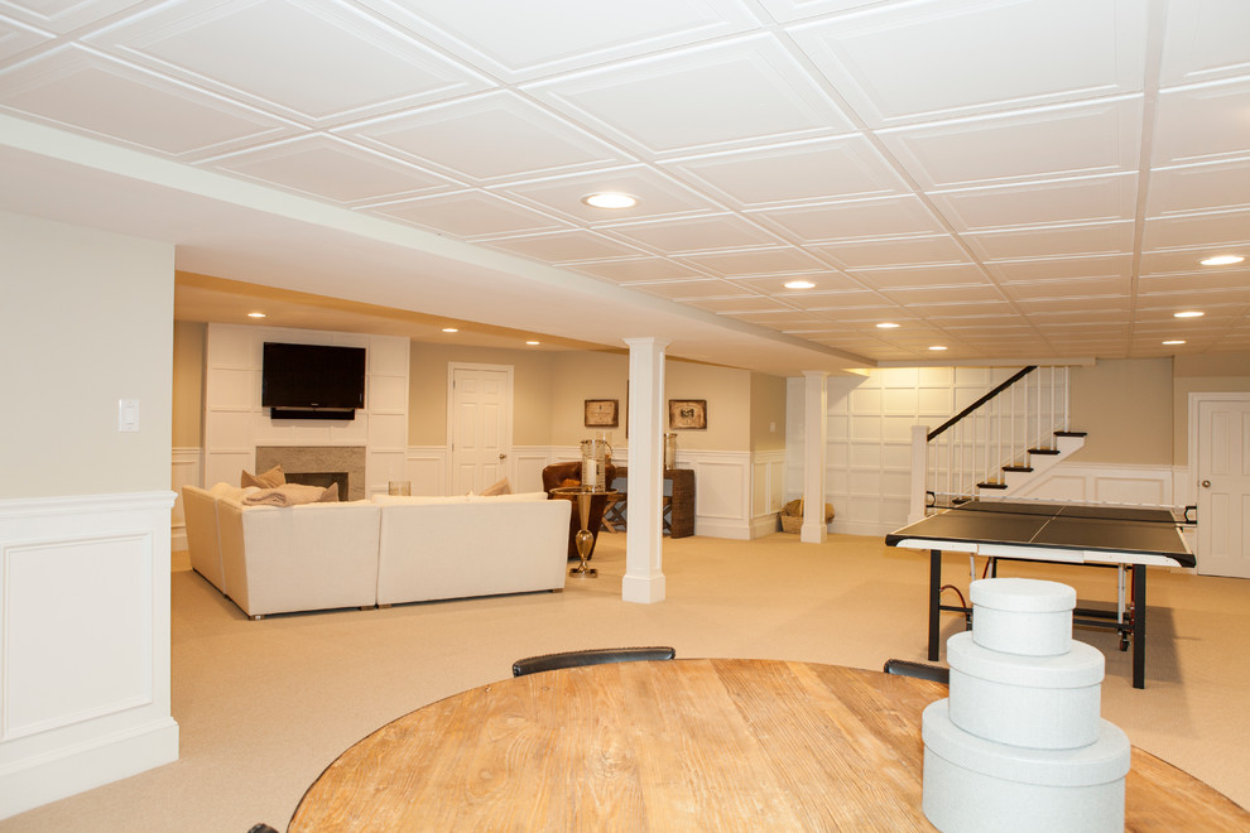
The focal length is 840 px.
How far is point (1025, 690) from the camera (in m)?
1.080
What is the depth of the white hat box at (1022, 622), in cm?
111.8
